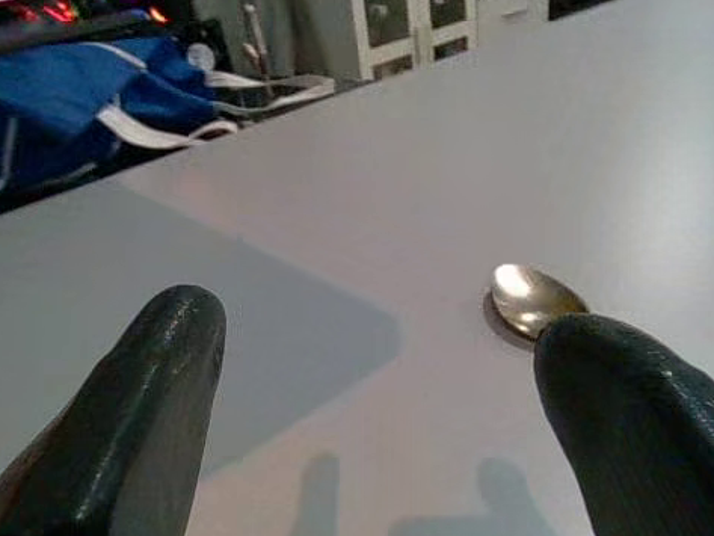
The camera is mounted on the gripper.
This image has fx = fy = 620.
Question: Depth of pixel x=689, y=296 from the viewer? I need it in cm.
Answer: 30 cm

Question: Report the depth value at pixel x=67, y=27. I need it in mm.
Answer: 970 mm

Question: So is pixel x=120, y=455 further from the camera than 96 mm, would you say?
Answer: nope

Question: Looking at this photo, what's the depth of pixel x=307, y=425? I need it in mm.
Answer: 263 mm

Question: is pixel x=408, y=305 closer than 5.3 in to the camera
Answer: nope

